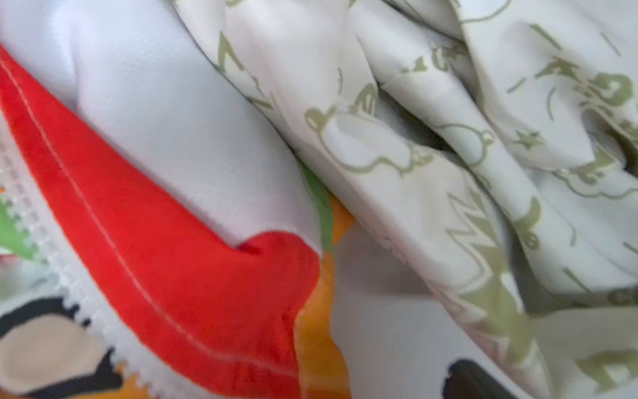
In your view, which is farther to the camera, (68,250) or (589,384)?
(589,384)

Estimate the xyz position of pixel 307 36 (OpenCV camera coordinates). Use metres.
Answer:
(-0.003, -0.032, 0.098)

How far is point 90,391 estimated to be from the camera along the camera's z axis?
0.100m

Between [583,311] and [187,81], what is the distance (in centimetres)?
13.6

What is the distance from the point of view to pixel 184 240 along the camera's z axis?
103mm

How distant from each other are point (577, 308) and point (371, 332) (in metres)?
0.068

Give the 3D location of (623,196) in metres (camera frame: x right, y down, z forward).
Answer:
(0.095, -0.003, 0.183)

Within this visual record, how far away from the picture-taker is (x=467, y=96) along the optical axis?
16.8 cm

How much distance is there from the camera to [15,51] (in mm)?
118

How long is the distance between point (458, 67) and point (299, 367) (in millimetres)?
103

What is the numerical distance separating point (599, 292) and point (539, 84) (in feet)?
0.216

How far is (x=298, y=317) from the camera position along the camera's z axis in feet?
0.477

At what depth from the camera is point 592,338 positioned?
157 mm

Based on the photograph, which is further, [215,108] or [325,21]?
[215,108]

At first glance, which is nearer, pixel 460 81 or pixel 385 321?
pixel 460 81

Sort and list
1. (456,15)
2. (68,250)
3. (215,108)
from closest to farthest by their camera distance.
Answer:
(68,250)
(215,108)
(456,15)

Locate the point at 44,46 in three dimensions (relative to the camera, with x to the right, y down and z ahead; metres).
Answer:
(-0.082, -0.043, 0.125)

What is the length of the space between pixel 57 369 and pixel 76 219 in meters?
0.029

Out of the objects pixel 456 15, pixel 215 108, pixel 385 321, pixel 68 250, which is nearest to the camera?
pixel 68 250

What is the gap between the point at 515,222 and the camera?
177 millimetres

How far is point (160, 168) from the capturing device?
0.111 metres

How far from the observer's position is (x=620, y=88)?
0.157 metres
